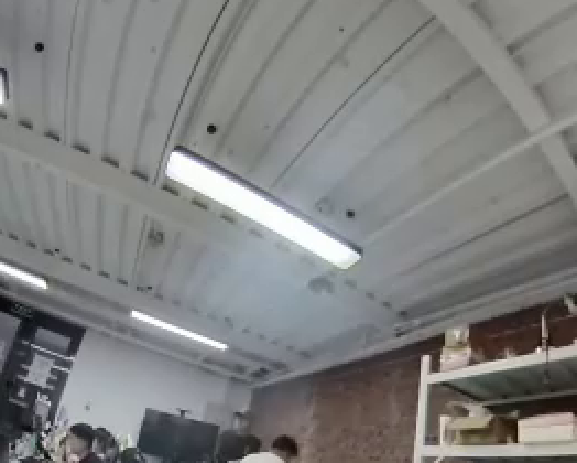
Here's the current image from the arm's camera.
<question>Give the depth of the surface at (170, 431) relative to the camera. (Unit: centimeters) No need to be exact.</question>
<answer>about 463 centimeters</answer>
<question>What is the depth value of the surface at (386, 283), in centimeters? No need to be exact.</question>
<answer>about 292 centimeters</answer>
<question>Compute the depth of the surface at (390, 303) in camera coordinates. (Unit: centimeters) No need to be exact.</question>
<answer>about 314 centimeters</answer>
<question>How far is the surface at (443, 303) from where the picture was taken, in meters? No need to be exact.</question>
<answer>about 2.91 meters</answer>
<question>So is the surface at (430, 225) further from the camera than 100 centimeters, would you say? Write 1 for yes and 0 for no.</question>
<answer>1</answer>
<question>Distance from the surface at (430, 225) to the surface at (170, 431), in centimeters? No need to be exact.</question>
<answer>about 491 centimeters</answer>
